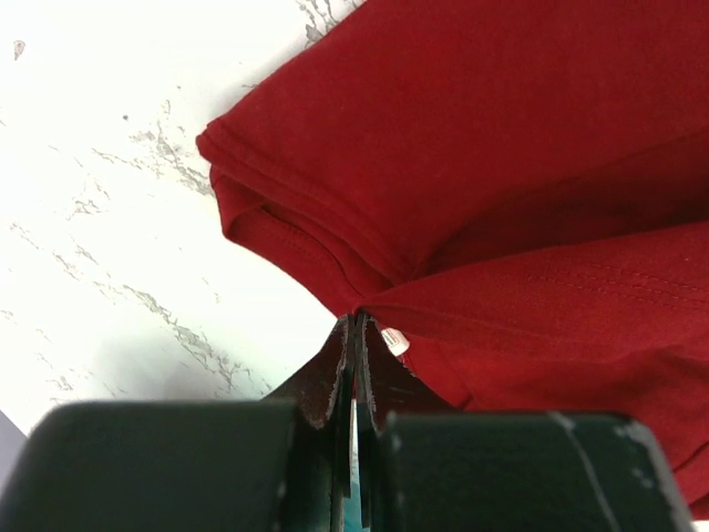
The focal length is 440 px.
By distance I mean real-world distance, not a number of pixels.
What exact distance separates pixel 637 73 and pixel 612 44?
1.2 centimetres

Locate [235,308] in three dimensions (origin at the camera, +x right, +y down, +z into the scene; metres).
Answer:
(-0.070, 0.023, 0.244)

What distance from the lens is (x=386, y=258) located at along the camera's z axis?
190 mm

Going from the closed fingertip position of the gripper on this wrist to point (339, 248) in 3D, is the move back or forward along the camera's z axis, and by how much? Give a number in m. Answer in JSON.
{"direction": "forward", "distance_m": 0.049}

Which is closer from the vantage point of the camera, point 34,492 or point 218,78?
point 34,492

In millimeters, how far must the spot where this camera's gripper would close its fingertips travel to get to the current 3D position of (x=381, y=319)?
13

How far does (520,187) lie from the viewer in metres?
0.16

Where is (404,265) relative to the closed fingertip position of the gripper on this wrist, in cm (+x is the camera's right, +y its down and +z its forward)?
(2.1, -2.0, 4.0)

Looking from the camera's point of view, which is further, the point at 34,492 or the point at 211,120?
the point at 211,120

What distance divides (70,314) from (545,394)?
0.30 m

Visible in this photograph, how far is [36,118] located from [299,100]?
0.16 metres

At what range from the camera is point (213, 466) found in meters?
0.03

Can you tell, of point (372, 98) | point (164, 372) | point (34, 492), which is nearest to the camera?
point (34, 492)

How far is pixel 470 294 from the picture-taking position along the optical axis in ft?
0.49

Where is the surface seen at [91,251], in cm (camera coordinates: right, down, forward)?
(-16.1, -1.0, 25.7)

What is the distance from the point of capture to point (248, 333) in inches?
9.84

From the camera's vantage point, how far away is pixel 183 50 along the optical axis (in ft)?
0.60

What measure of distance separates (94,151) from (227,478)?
0.24 metres

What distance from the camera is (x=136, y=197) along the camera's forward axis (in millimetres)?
228

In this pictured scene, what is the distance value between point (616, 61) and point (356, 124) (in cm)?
8.9

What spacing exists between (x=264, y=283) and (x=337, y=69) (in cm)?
11.5

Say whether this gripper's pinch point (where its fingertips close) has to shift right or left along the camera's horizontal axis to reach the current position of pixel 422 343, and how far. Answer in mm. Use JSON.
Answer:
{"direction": "right", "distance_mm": 32}

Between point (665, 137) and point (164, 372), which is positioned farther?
point (164, 372)

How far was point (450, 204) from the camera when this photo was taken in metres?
0.17

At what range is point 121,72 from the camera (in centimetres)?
19.8

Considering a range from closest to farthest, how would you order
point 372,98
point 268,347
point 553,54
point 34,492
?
point 34,492
point 553,54
point 372,98
point 268,347

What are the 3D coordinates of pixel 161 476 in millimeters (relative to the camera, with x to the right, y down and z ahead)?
(-14, 15, 30)
